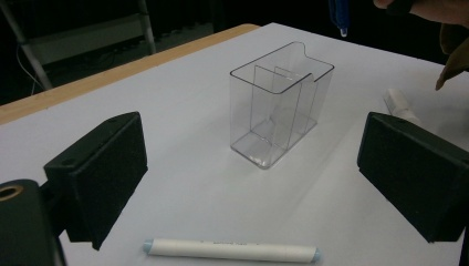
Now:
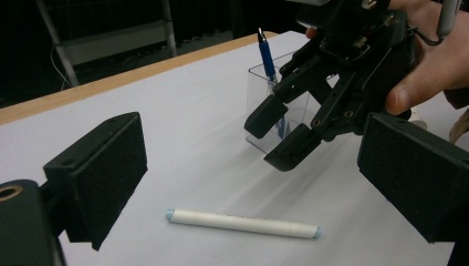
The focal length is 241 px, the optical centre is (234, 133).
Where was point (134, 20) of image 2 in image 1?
[108, 14]
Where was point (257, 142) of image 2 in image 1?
[242, 150]
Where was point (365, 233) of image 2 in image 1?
[367, 250]
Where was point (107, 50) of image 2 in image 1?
[80, 47]
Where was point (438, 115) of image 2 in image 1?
[429, 109]
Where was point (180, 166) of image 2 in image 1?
[159, 183]
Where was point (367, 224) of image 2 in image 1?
[369, 239]
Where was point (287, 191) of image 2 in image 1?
[279, 205]
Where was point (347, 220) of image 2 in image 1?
[347, 235]
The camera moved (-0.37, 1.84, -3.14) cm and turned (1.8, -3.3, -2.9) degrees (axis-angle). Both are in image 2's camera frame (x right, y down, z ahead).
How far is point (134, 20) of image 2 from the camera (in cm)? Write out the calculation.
In image 1: (108, 14)
Lens distortion: small
Corrected for the turn = (108, 14) rotated by (-1.8, 3.3, 2.9) degrees = (133, 21)
Disparity in x = 133 - 134 = -1 px, too small to triangulate
Estimated depth: about 209.9 cm
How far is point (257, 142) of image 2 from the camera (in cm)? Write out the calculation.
In image 1: (242, 150)
Lens distortion: small
Corrected for the turn = (242, 150) rotated by (-1.8, 3.3, 2.9) degrees = (255, 158)
Disparity in y = 158 - 142 = 16 px
Pixels from centre = 158 - 133 = 25 px
Depth = (focal length * move down - pixels from centre * move ahead) / disparity = (241 * 1.84 - 25 * (-3.14)) / 16 = (443.44 - (-78.5)) / 16 = 521.94 / 16 = 32.6 cm
